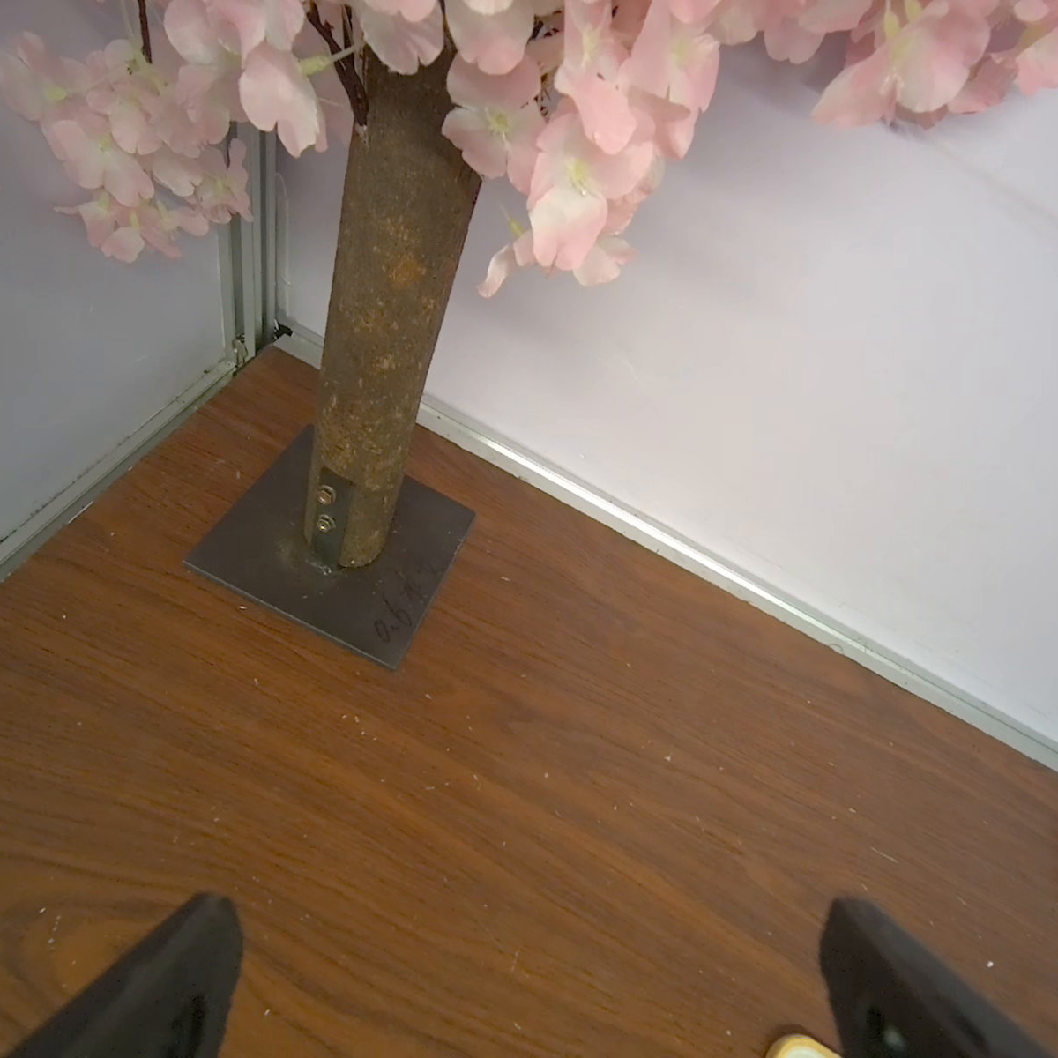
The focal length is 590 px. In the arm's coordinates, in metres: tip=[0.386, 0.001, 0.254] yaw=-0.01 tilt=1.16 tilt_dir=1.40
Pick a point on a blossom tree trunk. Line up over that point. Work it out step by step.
Blossom tree trunk: at (385, 320)
Spot straight below the gripper: (358, 1008)
Offset right in the picture ≈ -0.047 m (measured parallel to the ground, though from here the point appears right of the landing spot)
Offset up in the picture ≈ 0.221 m
Picture right, in the arm's axes = (cos(yaw), sin(yaw)) = (cos(-0.01), sin(-0.01)) = (1.000, -0.010)
Picture up, in the arm's axes = (-sin(yaw), cos(yaw)) = (0.010, 1.000)
Move = offset right · picture right + offset up · picture up = -0.047 · (1.000, -0.010) + 0.221 · (0.010, 1.000) = (-0.045, 0.221) m
Target = tip + move = (0.386, 0.001) + (-0.045, 0.221) = (0.341, 0.222) m
Distance to move = √((-0.045)² + 0.221²) = 0.226 m
Lined up already (within 0.02 m)? 0.226 ≥ 0.02, so no
